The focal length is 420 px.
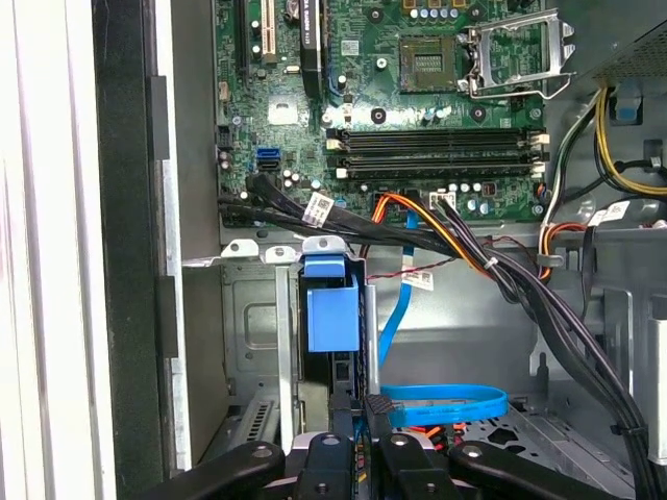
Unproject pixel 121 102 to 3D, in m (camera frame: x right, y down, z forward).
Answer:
(-0.077, -0.056, 0.151)

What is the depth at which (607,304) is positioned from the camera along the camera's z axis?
0.975ft

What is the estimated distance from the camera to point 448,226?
0.890 feet

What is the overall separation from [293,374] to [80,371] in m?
0.245

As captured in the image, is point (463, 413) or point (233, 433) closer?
point (463, 413)

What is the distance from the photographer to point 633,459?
198 millimetres

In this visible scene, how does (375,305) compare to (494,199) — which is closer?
(375,305)

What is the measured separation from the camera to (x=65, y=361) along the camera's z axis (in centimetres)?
33.0

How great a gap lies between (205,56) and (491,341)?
0.302 meters

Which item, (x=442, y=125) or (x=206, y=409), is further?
(x=442, y=125)

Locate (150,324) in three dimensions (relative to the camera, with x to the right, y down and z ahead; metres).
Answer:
(-0.067, 0.026, 0.154)

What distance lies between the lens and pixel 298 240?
1.053 ft

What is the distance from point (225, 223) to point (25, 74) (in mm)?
204

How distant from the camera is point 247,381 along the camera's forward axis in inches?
12.73

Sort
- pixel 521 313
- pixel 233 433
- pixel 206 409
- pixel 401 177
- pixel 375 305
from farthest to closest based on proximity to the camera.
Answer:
pixel 521 313, pixel 401 177, pixel 233 433, pixel 206 409, pixel 375 305

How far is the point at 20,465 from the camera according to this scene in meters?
0.332

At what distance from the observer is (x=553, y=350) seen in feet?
0.710

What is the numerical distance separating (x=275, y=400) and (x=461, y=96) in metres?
0.269

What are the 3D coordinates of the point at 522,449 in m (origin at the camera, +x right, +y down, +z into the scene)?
(0.124, 0.126, 0.266)

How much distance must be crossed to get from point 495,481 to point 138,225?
5.51 inches

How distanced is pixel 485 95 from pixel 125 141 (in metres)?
0.260

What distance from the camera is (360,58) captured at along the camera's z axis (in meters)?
0.308

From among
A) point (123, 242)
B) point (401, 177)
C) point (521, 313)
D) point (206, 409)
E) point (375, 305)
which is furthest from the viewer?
point (521, 313)
